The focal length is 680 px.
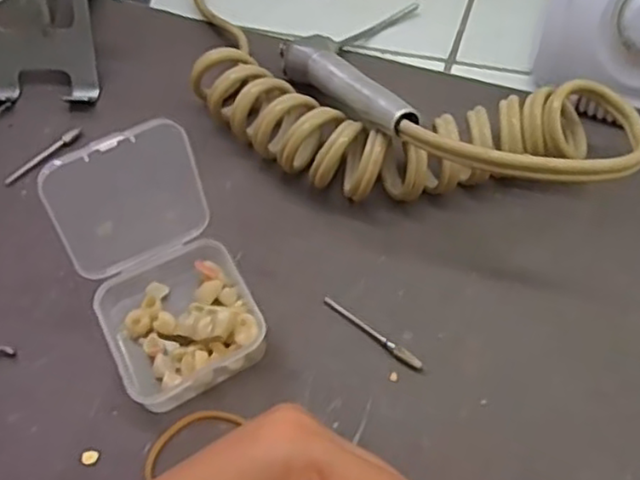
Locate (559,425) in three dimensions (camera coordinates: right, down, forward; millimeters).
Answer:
(86, 66, 242)

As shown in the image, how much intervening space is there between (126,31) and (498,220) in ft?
0.772

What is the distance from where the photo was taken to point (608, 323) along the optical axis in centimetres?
26.4

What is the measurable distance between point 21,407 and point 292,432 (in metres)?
0.135

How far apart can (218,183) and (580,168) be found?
0.157 meters

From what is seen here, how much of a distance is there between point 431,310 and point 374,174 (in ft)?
0.199

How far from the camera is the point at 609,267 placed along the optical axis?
278 mm

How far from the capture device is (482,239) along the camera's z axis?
11.41 inches

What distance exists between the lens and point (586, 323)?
26.5 cm

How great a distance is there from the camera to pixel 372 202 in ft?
0.997

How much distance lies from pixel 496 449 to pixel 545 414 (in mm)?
23

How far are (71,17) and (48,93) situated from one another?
0.134ft

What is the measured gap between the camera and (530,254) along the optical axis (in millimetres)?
284

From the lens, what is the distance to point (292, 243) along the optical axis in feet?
0.972

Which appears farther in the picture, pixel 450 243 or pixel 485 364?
pixel 450 243

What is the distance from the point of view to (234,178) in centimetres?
31.4

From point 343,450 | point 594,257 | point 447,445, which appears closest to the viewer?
point 343,450

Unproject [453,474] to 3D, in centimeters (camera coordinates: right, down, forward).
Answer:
(4.6, 8.1, 23.4)

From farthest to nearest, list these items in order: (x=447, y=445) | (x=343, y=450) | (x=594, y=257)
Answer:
1. (x=594, y=257)
2. (x=447, y=445)
3. (x=343, y=450)

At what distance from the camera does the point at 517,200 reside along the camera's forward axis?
301mm

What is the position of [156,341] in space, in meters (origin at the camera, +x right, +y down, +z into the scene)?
(-0.064, 0.040, 0.265)

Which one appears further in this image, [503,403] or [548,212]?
[548,212]
